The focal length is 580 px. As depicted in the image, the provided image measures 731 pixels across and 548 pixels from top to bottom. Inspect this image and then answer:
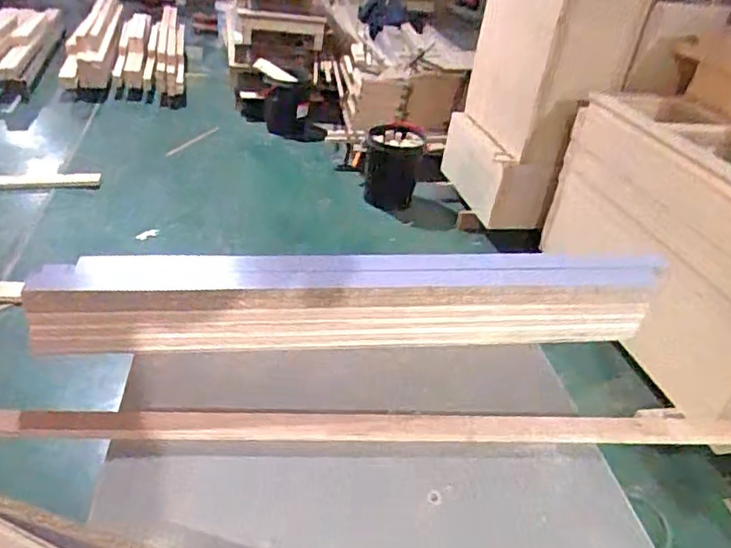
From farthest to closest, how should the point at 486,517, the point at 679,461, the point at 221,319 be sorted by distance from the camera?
the point at 679,461 > the point at 221,319 > the point at 486,517

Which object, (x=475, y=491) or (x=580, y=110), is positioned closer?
(x=475, y=491)

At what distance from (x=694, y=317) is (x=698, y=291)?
0.090 metres

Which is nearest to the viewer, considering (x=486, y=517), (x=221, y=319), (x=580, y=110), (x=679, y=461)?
(x=486, y=517)

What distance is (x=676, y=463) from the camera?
1.955 metres

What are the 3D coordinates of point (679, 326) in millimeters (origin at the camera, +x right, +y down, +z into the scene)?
(1038, 176, 1979)

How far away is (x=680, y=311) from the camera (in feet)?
6.470

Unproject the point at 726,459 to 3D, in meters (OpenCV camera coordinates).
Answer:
(1.138, 0.587, 1.894)

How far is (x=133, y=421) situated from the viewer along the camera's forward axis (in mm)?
686

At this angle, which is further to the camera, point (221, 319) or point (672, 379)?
point (672, 379)

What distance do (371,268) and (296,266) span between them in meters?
0.110

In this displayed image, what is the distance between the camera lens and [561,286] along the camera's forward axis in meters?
0.855

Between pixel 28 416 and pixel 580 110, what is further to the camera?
pixel 580 110

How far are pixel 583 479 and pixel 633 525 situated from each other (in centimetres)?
7.1

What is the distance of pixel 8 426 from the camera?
66.4cm

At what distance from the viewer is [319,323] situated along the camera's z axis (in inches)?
32.43

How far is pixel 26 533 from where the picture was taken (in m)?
0.532

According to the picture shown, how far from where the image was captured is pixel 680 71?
2.522 meters

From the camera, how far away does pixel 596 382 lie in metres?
2.190

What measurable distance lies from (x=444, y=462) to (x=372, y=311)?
22.6 centimetres

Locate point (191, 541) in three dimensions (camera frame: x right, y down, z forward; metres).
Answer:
(-0.178, 0.272, 0.587)

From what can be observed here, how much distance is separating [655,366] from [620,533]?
1581mm

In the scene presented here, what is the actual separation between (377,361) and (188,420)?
0.301 m
